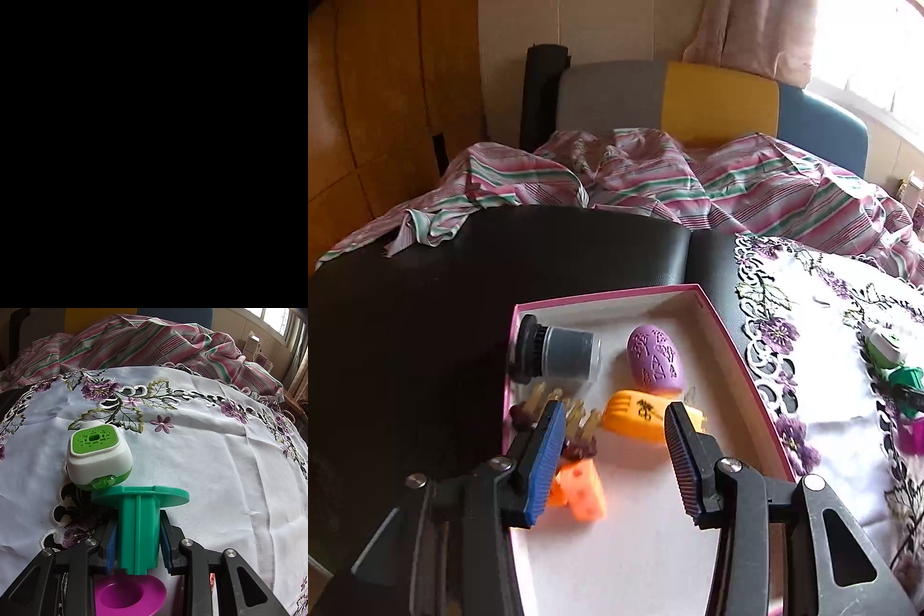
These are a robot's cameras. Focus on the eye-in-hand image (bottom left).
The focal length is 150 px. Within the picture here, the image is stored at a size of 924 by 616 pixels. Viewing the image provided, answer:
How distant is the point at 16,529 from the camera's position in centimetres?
8.3

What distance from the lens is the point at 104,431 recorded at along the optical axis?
0.376ft

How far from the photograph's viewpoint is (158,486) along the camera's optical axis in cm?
9.8

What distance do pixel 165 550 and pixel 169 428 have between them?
0.462 feet

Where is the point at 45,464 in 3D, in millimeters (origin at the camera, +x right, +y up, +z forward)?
(-116, 0, 128)

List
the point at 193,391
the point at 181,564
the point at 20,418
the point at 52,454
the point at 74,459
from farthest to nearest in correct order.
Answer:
the point at 193,391 → the point at 20,418 → the point at 52,454 → the point at 74,459 → the point at 181,564

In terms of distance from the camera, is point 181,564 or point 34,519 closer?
point 181,564

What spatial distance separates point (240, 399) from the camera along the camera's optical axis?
0.871 feet

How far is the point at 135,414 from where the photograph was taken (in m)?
0.184

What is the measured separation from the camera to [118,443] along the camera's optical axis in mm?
104

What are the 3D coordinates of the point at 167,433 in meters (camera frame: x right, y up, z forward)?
(0.017, 0.034, 0.177)

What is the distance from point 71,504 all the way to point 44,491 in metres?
0.035

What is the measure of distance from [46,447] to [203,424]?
0.675 ft

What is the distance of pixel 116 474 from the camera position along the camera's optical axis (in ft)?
0.335

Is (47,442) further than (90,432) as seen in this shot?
Yes

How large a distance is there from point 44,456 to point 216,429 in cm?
22.6

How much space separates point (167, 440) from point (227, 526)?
114mm

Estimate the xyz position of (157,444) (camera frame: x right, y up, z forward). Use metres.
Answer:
(0.004, 0.019, 0.166)

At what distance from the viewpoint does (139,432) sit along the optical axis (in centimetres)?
17.1

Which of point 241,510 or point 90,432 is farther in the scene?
point 241,510

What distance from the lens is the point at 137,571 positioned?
71 mm

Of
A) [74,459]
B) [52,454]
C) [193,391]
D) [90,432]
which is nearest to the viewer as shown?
[74,459]

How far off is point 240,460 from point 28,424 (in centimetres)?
30.2
